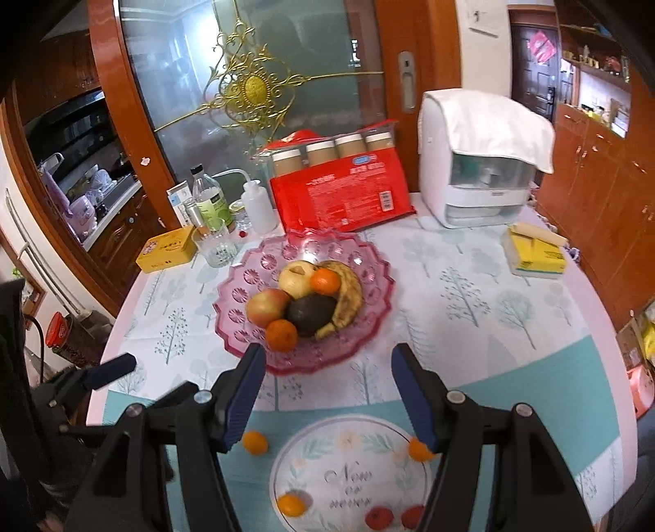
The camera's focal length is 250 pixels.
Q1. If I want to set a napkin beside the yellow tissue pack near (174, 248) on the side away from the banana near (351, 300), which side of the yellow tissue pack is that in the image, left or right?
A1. Left

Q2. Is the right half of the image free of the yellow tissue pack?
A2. Yes

